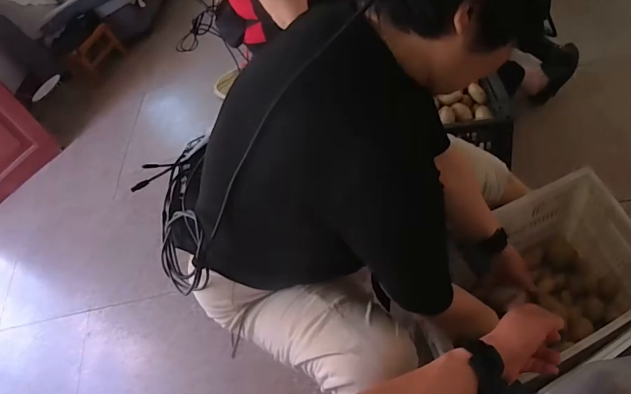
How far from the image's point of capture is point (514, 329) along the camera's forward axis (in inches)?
17.18

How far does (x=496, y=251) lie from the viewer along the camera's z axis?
2.481ft

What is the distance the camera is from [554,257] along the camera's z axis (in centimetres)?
94.0

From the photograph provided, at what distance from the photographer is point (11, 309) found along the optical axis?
57.09 inches

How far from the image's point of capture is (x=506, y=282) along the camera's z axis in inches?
32.18

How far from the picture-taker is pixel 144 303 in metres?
1.278

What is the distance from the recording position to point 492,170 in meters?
0.858

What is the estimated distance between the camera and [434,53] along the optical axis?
432 millimetres

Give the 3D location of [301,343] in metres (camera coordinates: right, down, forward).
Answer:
(-0.018, 0.200, 0.568)

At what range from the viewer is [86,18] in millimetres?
2274

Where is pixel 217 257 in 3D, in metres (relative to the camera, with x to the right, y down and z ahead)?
(-0.145, 0.088, 0.623)

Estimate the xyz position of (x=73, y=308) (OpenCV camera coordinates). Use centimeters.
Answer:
(-86.4, 36.9, 133.0)

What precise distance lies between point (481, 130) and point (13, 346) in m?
1.768

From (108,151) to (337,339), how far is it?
1738 mm
